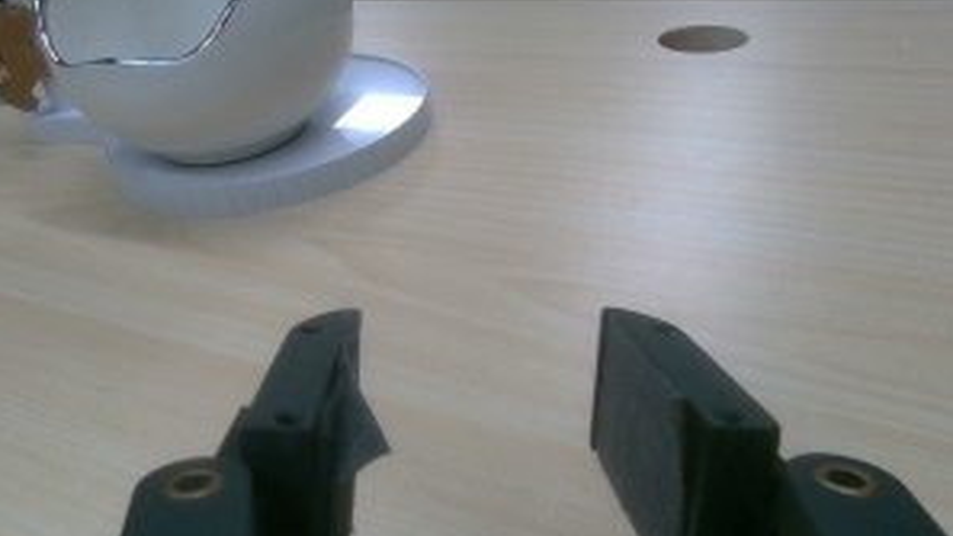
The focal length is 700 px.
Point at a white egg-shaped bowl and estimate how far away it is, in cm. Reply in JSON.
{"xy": [155, 4], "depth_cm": 34.1}
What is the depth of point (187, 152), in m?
0.305
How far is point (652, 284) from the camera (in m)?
0.233
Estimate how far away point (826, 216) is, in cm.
25.0
